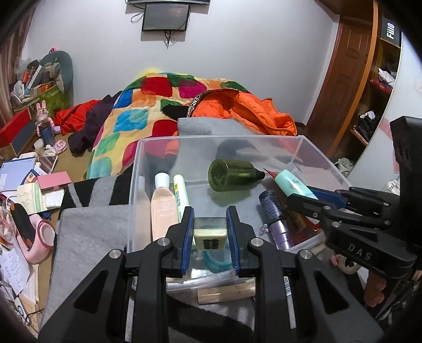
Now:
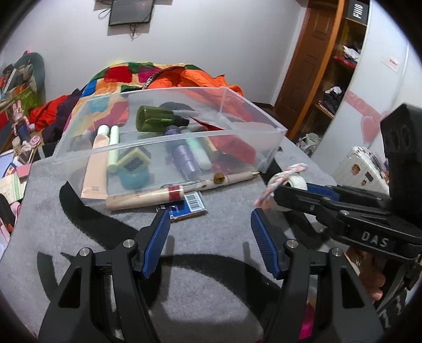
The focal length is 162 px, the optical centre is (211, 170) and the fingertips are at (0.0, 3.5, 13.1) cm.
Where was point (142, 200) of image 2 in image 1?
[242, 294]
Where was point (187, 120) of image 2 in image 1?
[263, 173]
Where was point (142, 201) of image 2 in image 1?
[241, 295]
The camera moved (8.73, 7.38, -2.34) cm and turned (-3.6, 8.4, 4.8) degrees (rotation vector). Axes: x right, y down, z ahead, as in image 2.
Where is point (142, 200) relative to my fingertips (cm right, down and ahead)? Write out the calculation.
In image 1: (242, 294)
Lens distortion: too large to triangulate
Estimated depth ≈ 14.7 cm
Right of the camera ≈ -6.7 cm
Down from the camera ≈ 2.9 cm
From the fingertips = (right, down, depth) − fingertips = (-6.7, 2.9, 14.7) − (0.0, 3.5, 13.1) = (-6.7, -0.6, 1.6) cm
Between the fingers? no
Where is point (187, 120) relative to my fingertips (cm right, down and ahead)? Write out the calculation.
In image 1: (263, 173)
Lens distortion: small
Corrected for the turn = (263, 173) rotated by (3.6, -8.4, -4.8) degrees = (238, 160)
Shift in x = 238 − 187 = 51 px
Pixels from centre = 238 − 211 = 27 px
Depth = (focal length × move right − pixels from centre × move ahead) / shift = (162 × 8.73 − 27 × (-2.34)) / 51 = (1414.26 − (-63.18)) / 51 = 1477.44 / 51 = 29.0 cm
Right of the camera ≈ -4.3 cm
Down from the camera ≈ -9.4 cm
From the fingertips = (right, down, depth) − fingertips = (-4.3, -9.4, 29.0) − (0.0, 3.5, 13.1) = (-4.3, -12.9, 15.9) cm
Between the fingers? no
